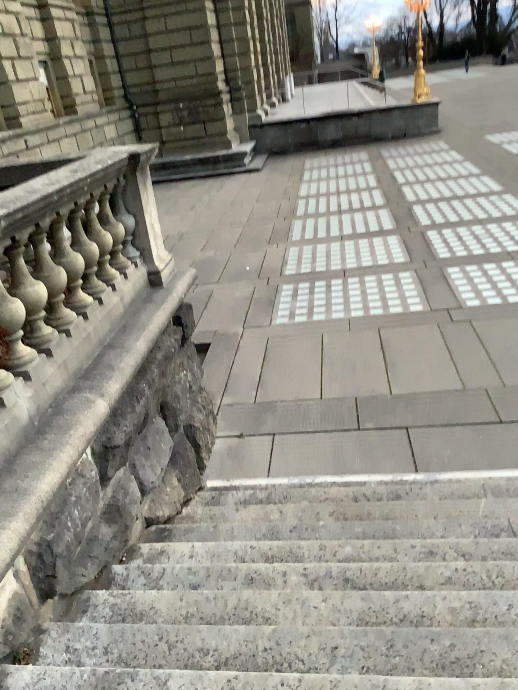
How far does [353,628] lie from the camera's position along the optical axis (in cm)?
237

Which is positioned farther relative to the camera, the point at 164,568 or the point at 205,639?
the point at 164,568

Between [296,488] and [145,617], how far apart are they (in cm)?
222

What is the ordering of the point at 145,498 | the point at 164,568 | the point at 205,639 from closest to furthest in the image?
1. the point at 205,639
2. the point at 164,568
3. the point at 145,498

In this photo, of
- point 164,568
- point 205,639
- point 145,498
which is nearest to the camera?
point 205,639

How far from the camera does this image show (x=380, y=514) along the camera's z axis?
382 centimetres

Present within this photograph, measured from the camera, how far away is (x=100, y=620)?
8.51ft

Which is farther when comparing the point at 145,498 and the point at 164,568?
the point at 145,498

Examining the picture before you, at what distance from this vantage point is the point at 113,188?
4.37m

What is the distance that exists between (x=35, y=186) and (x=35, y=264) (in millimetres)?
423

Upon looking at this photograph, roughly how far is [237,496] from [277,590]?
1.74 metres

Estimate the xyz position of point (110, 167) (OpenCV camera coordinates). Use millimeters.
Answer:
(-1003, -1162, 3896)

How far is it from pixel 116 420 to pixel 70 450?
73 cm

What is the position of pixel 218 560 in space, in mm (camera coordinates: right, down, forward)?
(-222, 1264, 3236)

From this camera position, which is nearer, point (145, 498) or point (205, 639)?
point (205, 639)

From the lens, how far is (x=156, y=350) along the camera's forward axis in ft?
13.5

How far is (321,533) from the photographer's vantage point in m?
3.55

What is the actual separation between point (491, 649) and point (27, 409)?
230 centimetres

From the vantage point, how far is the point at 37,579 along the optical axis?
8.40 ft

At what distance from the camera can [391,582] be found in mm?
2770

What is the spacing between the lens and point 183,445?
4.70 meters

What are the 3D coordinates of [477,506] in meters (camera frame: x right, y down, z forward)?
(1.45, 1.12, 3.77)

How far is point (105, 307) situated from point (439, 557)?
2588 mm
